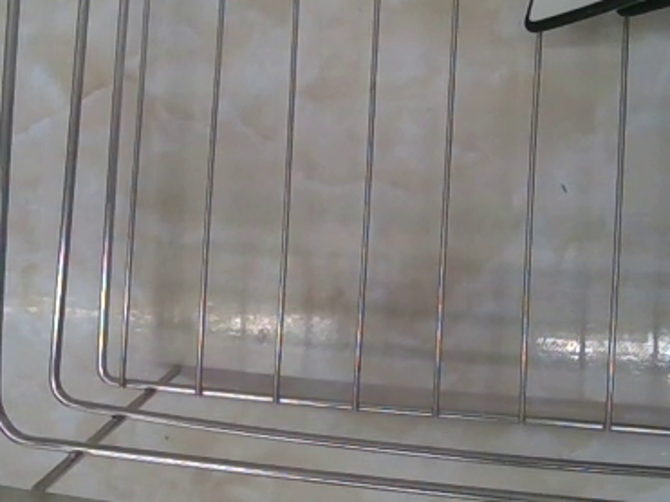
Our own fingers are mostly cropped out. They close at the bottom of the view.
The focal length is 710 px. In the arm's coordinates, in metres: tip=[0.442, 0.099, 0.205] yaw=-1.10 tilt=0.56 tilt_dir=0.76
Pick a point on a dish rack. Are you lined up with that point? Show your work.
Dish rack: pixel (329, 380)
Going straight down, the gripper lands at: (417, 353)
Gap right in the picture ≈ -0.036 m
Gap up in the picture ≈ -0.011 m
Picture right, in the arm's axes = (cos(yaw), sin(yaw)) = (cos(-1.10), sin(-1.10)) = (0.454, -0.891)
Picture up, in the arm's axes = (-sin(yaw), cos(yaw)) = (0.891, 0.454)
Move = gap right * picture right + gap up * picture up = -0.036 * (0.454, -0.891) + (-0.011) * (0.891, 0.454) = (-0.026, 0.027) m
New position = tip + move = (0.442, 0.099) + (-0.026, 0.027) = (0.416, 0.126) m
Distance to move = sqrt((-0.026)^2 + 0.027^2) = 0.037 m
Lined up (within 0.02 m)? 0.037 >= 0.02, so no
